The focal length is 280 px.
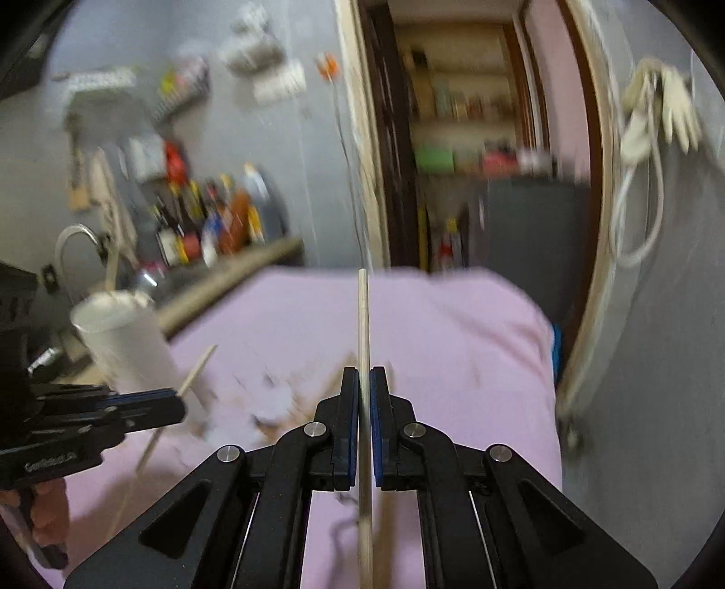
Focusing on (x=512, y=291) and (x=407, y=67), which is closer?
(x=512, y=291)

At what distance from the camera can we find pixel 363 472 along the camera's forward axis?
0.095m

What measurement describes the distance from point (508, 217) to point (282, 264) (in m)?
0.840

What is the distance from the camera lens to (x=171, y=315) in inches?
17.94

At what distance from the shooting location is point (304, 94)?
2.032ft

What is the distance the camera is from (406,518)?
135mm

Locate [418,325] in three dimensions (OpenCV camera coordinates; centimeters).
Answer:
(7.0, 2.8, 32.9)

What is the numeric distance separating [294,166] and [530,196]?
85.3 centimetres

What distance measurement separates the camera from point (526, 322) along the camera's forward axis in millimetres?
291

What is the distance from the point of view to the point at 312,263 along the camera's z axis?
880 millimetres

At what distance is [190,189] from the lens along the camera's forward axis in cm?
81.0

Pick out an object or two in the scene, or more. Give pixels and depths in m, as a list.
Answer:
- doorway (476, 159): 1.589 m
- holder (123, 345): 0.172 m

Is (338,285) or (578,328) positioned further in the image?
(578,328)

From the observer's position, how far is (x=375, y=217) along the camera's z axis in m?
0.759

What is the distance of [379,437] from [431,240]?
1.853m

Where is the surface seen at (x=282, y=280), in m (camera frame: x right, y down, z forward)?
(-0.143, -0.040, 0.502)

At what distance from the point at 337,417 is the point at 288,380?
0.661ft

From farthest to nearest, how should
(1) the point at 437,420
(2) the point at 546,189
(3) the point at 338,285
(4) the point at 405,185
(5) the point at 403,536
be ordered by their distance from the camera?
(4) the point at 405,185
(2) the point at 546,189
(3) the point at 338,285
(1) the point at 437,420
(5) the point at 403,536
